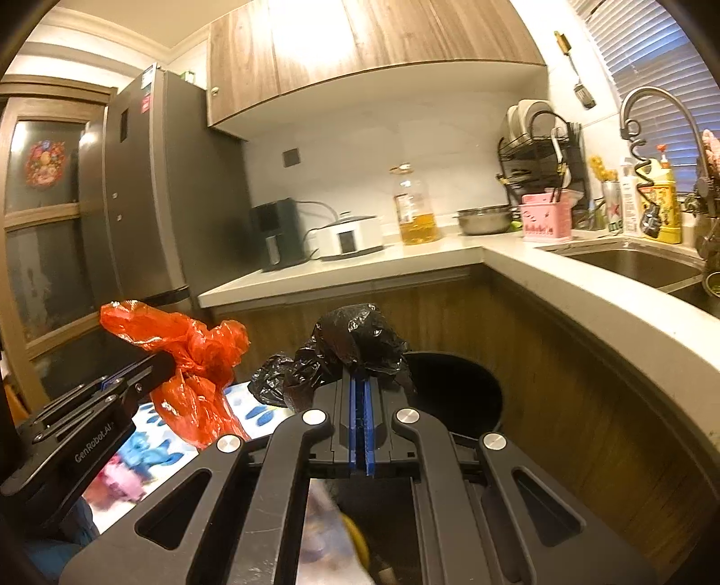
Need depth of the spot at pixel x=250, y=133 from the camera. 48 inches.
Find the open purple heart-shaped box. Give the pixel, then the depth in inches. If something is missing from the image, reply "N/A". N/A
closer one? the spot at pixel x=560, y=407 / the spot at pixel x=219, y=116 The spot at pixel x=560, y=407.
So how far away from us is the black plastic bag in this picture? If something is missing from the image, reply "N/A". 4 inches.
